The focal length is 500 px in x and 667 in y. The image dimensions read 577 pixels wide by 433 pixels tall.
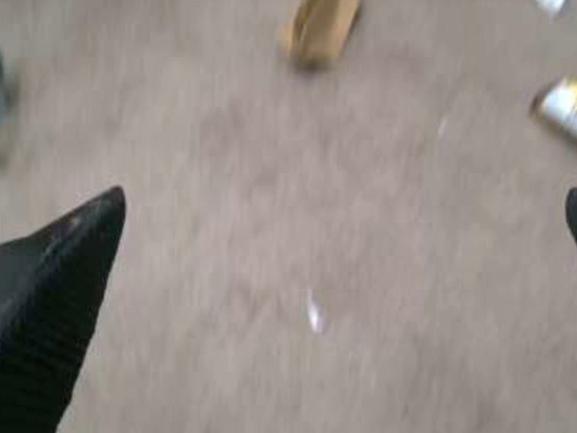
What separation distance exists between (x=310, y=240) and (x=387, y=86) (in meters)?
0.209

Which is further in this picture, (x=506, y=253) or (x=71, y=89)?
(x=71, y=89)

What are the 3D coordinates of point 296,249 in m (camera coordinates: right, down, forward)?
(0.008, 0.024, 0.488)

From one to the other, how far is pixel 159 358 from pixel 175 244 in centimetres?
9.7

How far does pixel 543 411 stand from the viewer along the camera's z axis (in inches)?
15.22

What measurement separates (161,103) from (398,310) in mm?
356

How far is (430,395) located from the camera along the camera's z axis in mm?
400

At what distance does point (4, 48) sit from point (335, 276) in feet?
1.837

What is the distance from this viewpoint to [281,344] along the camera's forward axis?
0.434 meters

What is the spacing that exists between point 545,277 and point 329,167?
0.227 metres

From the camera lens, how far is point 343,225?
50.0 centimetres

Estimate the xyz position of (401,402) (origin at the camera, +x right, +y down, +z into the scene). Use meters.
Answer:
(0.090, 0.111, 0.399)

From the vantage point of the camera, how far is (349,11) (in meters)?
0.695

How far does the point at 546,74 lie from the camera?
606 millimetres

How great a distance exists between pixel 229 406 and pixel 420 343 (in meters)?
0.164

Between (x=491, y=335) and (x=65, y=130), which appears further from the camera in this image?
(x=65, y=130)

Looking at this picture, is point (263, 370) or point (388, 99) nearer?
point (263, 370)

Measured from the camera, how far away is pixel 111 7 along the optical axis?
0.755 m

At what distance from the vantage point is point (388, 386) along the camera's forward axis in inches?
16.01

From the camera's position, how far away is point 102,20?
739 millimetres

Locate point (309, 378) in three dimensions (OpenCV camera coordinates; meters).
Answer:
(0.017, 0.100, 0.415)
